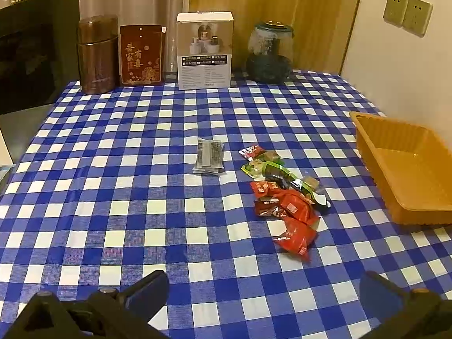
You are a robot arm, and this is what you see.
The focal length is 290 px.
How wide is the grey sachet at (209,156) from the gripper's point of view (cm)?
4.3cm, roughly.
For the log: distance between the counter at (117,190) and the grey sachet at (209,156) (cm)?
Roughly 15.7cm in a straight line.
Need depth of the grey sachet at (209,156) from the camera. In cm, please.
Maybe 46.3cm.
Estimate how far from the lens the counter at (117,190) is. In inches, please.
Looks like 15.8in.
